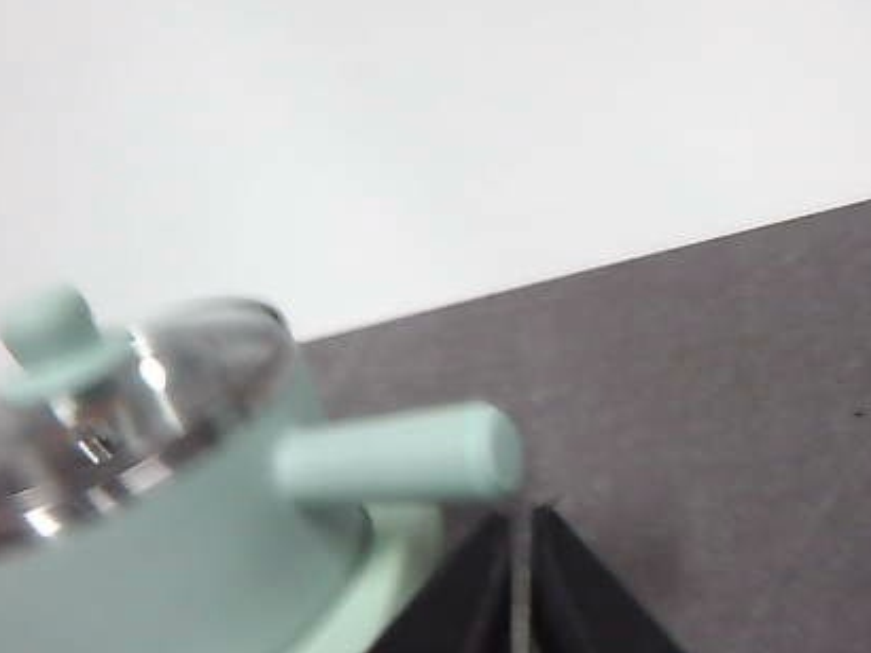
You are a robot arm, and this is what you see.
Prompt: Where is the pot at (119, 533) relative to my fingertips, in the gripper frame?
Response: left by 12.5cm, down by 10.1cm and forward by 15.2cm

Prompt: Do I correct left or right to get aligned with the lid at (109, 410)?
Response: left

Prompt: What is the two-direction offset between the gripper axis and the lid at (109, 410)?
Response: left by 14.1cm and down by 8.0cm

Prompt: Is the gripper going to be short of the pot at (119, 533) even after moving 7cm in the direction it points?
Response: yep

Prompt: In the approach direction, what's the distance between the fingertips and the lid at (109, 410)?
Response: 19.4cm

